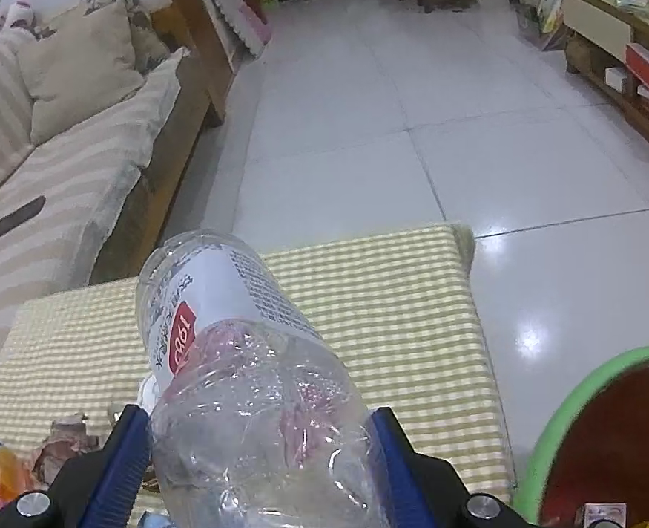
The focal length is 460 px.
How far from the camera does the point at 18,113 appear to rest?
4.234 ft

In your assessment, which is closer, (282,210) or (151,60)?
(282,210)

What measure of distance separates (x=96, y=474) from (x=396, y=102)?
1.781 meters

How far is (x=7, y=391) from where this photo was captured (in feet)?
1.348

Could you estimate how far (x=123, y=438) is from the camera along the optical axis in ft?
0.306

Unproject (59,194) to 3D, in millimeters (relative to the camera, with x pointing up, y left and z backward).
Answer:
(171, 599, -912)

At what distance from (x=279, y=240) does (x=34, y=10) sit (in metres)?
1.609

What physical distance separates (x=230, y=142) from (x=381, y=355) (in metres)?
1.577

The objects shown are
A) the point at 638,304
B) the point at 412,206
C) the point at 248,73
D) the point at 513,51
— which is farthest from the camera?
the point at 248,73

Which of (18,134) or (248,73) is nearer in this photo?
(18,134)

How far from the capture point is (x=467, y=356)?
335 mm

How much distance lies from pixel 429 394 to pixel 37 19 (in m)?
2.187

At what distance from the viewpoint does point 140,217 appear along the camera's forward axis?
99.4 cm

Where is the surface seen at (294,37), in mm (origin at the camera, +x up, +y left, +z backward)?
(1511, 151, -2772)

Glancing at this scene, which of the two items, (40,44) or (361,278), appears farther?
(40,44)

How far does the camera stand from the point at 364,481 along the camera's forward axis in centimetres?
9.8

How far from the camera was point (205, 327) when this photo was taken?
0.121 metres

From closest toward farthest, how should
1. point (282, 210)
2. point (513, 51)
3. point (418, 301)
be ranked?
point (418, 301), point (282, 210), point (513, 51)

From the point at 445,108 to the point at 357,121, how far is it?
0.335m

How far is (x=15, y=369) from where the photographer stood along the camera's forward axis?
434mm

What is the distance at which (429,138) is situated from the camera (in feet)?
4.738

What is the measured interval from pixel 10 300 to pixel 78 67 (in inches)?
41.93

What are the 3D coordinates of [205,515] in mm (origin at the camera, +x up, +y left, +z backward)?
(-57, 26, -90)
